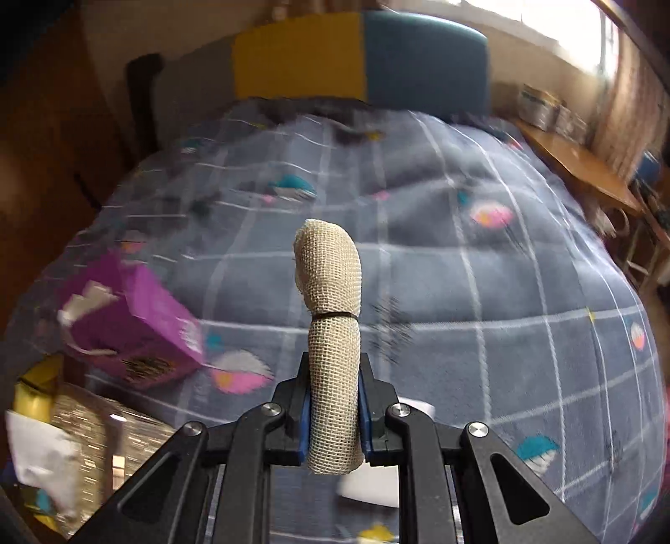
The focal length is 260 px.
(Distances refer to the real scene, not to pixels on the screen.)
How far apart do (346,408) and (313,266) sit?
0.06 meters

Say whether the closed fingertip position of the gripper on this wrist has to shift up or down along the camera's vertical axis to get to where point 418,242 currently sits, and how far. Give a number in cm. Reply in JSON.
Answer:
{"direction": "up", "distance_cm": 9.8}

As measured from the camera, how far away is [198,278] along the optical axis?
30.4cm

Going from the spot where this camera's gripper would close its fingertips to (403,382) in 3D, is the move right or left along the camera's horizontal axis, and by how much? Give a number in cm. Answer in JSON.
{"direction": "right", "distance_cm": 6.4}

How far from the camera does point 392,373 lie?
23.0cm

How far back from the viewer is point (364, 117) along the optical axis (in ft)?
1.70

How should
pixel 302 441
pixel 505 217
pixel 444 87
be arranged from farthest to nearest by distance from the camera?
pixel 444 87 > pixel 505 217 > pixel 302 441

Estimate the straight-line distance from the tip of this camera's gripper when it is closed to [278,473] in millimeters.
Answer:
144

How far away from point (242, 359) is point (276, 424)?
0.623ft

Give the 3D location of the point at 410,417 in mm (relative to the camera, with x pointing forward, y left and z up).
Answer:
(74, -25, -41)

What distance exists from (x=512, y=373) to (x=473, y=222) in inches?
7.92

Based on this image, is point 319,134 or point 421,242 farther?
point 319,134

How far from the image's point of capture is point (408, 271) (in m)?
0.29

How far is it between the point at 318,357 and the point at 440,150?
407 millimetres

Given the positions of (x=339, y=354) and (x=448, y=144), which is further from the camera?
(x=448, y=144)

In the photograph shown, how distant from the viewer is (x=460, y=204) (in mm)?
315

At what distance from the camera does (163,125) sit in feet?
2.04

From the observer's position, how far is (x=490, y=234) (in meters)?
0.29

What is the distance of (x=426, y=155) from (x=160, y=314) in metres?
0.42

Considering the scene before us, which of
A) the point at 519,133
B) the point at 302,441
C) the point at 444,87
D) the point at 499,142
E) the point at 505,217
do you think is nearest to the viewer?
the point at 302,441

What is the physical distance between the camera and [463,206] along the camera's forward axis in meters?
0.31

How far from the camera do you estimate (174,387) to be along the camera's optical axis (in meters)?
0.23

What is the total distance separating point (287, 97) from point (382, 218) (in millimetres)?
558

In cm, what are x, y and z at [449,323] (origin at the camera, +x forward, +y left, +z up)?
(25.0, -12.1, -3.3)

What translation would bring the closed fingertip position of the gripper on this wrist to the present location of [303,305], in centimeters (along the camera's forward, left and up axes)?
(14.7, 3.3, 2.2)

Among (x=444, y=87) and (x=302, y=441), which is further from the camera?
(x=444, y=87)

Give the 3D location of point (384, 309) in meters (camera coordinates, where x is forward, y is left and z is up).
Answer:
(0.264, -0.053, -0.018)
